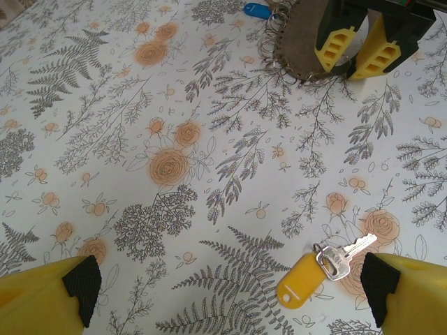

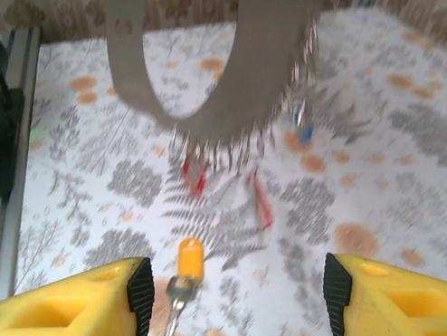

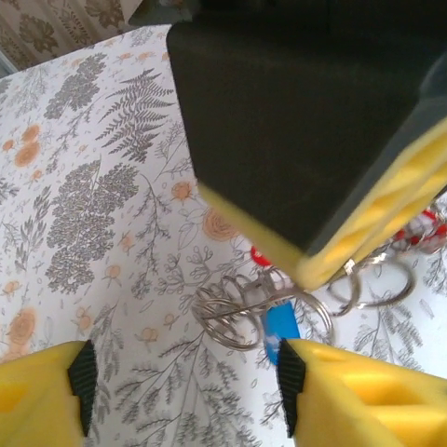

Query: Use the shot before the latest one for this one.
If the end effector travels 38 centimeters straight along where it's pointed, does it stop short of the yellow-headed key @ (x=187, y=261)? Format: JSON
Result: {"value": false}
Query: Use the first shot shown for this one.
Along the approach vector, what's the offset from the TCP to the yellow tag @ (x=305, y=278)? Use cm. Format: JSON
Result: {"value_cm": 8.3}
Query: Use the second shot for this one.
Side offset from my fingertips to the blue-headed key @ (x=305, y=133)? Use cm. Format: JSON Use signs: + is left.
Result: {"left_cm": -9.5}
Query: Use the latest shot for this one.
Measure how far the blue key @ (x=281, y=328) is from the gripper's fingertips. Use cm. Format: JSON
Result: {"value_cm": 14.7}
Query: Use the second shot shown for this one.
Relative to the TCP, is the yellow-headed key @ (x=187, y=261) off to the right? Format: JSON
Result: {"value": false}
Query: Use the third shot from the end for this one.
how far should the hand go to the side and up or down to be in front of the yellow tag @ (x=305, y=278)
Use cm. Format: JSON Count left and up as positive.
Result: {"left_cm": -6.0, "up_cm": -9.9}
